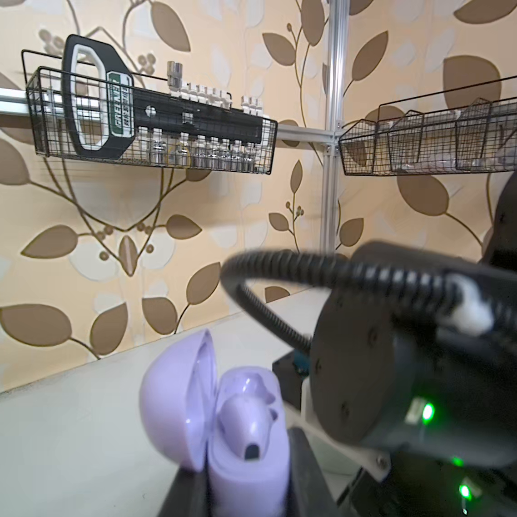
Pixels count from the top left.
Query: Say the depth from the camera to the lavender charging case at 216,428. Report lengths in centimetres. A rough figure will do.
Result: 8
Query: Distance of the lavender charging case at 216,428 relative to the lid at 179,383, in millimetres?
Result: 15
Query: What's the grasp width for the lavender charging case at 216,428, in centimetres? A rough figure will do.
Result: 3
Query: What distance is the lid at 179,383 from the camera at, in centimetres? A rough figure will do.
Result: 8
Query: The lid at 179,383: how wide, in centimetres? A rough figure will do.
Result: 2
